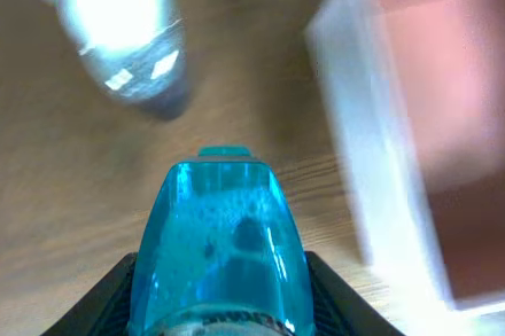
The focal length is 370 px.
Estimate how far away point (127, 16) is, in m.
0.170
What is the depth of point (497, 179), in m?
0.282
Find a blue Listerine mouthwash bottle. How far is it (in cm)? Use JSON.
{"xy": [222, 281], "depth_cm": 6.9}
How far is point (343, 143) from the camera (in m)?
0.279
